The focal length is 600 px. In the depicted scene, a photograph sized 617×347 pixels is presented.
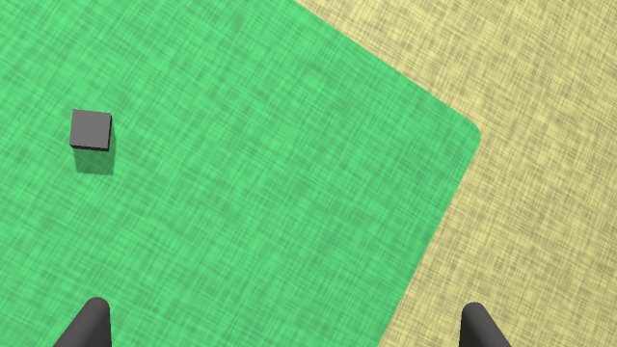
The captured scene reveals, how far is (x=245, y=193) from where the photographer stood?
0.470 meters

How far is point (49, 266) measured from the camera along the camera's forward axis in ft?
1.405

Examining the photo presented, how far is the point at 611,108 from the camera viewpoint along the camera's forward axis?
57.3cm

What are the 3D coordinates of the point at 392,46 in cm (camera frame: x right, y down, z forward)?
(7.2, -10.9, 51.4)

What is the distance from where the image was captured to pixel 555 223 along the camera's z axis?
0.548 meters

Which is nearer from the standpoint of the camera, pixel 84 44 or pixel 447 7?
pixel 84 44

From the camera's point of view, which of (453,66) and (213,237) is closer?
(213,237)

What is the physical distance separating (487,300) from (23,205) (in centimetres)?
38.2

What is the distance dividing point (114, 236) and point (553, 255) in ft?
1.250

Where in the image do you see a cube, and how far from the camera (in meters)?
(91, 130), 0.418 meters

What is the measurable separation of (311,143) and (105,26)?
181mm

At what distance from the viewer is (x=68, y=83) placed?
44.0 centimetres

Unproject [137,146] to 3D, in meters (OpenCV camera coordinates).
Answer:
(-0.128, -0.021, 0.450)

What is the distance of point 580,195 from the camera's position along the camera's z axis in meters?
0.557

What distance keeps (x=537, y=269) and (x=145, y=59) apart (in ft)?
1.252

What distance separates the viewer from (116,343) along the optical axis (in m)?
0.437

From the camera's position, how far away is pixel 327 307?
48.2 centimetres

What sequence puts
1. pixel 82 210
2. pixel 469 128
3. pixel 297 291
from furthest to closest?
pixel 469 128 → pixel 297 291 → pixel 82 210
